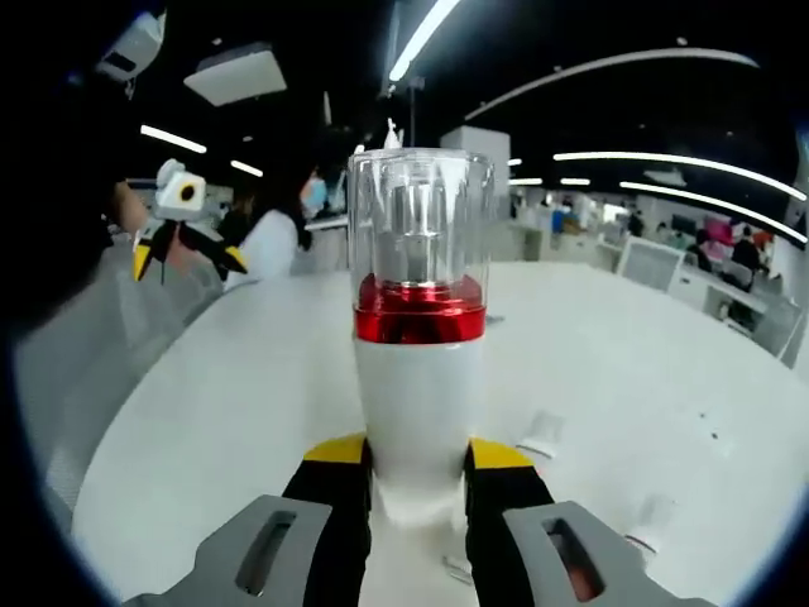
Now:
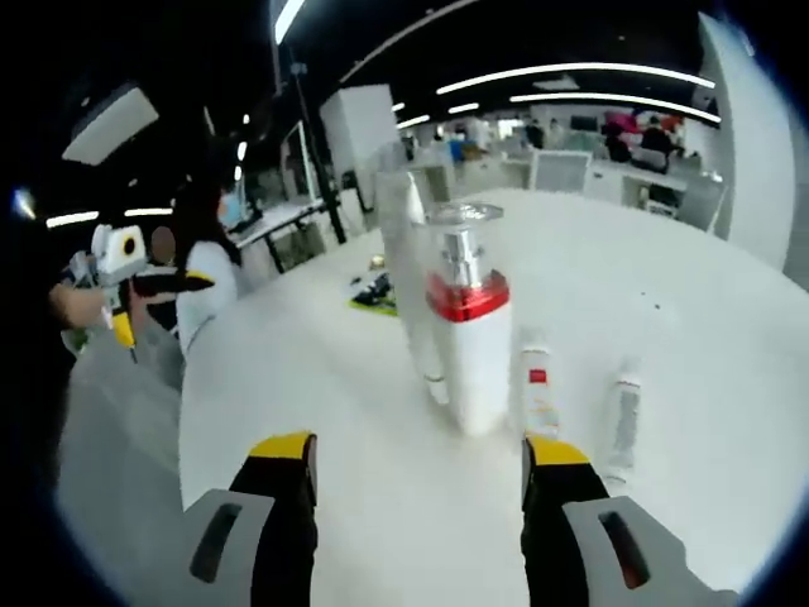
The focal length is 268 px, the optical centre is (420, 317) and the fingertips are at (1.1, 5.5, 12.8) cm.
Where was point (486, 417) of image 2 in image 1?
[416, 509]
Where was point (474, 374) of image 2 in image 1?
[399, 438]
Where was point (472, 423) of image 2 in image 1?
[393, 509]
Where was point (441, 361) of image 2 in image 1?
[364, 406]
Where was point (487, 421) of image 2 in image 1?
[419, 514]
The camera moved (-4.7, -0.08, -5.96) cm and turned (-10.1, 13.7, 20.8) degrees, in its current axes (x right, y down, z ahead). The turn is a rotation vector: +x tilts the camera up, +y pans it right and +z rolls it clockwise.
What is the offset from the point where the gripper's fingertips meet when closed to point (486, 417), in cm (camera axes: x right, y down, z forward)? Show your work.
In image 1: (416, 509)
Lens distortion: large, but it mostly cancels out here
Corrected for the turn = (416, 509) rotated by (10.1, -13.7, -20.8) degrees = (410, 447)
Shift in x = 410 - 486 = -76 px
Pixels from centre = 410 - 420 = -10 px
Depth = (focal length * move right - pixels from centre * move ahead) / shift = (268 * (-4.7) - (-10) * (-5.96)) / (-76) = (-1259.6 - 59.6) / (-76) = -1319.2 / (-76) = 17.4 cm
Right of the camera: about 4.6 cm
Down from the camera: about 7.0 cm
From the fingertips = (right, down, depth) - fingertips = (4.6, 7.0, 17.4) - (1.1, 5.5, 12.8) = (3.5, 1.5, 4.6) cm
Between the fingers? no
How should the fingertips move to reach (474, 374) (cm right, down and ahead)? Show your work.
In image 1: (399, 438)
Lens distortion: small
Corrected for the turn = (399, 438) rotated by (10.1, -13.7, -20.8) degrees = (372, 399)
Shift in x = 372 - 474 = -102 px
Pixels from centre = 372 - 420 = -48 px
Depth = (focal length * move right - pixels from centre * move ahead) / shift = (268 * (-4.7) - (-48) * (-5.96)) / (-102) = (-1259.6 - 286.08) / (-102) = -1545.68 / (-102) = 15.2 cm
Right of the camera: about 3.2 cm
Down from the camera: about 3.4 cm
From the fingertips = (right, down, depth) - fingertips = (3.2, 3.4, 15.2) - (1.1, 5.5, 12.8) = (2.1, -2.1, 2.4) cm
Between the fingers? no
